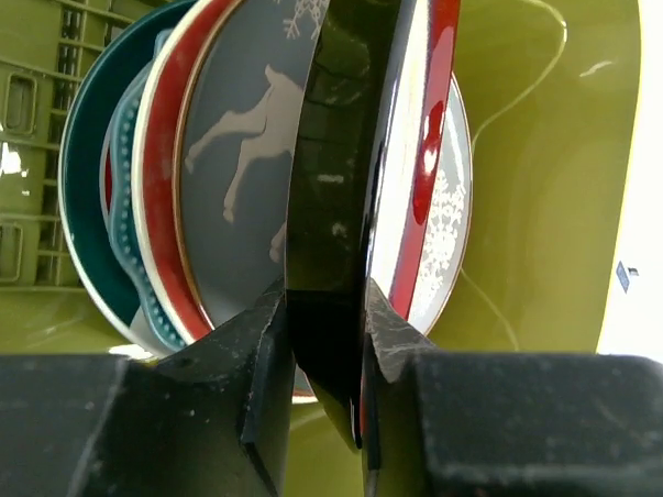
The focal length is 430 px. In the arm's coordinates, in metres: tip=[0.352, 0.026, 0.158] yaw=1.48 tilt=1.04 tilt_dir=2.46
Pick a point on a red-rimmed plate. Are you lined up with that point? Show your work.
Red-rimmed plate: at (330, 134)
Going straight down, the gripper lands at: (180, 252)
Offset right in the image ~ -0.029 m, after correcting for the viewing angle (in raw pixels, the point is right of the landing spot)
Offset up in the image ~ 0.045 m
Image right, in the arm's axes = (cos(yaw), sin(yaw)) = (cos(1.48), sin(1.48)) = (0.091, 0.996)
Image up, in the arm's axes = (-sin(yaw), cos(yaw)) = (-0.996, 0.091)
Move = offset right * image right + offset up * image up = -0.029 * (0.091, 0.996) + 0.045 * (-0.996, 0.091) = (-0.047, -0.025) m
New position = tip + move = (0.352, 0.026) + (-0.047, -0.025) = (0.305, 0.001) m
Length of the move = sqrt((-0.047)**2 + (-0.025)**2) = 0.053 m
Lined up (within 0.02 m)? 0.053 >= 0.02, so no
